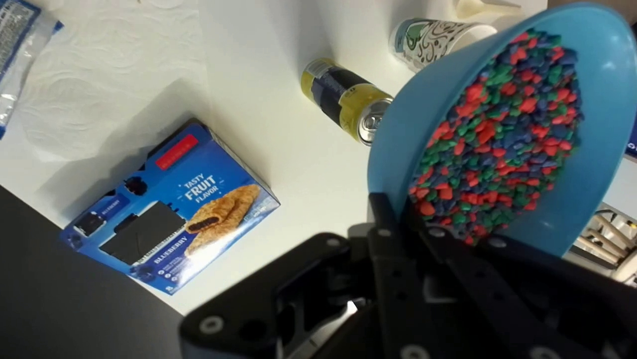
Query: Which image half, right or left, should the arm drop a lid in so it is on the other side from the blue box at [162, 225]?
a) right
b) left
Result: a) right
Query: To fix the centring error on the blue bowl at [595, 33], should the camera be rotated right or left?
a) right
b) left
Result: a) right
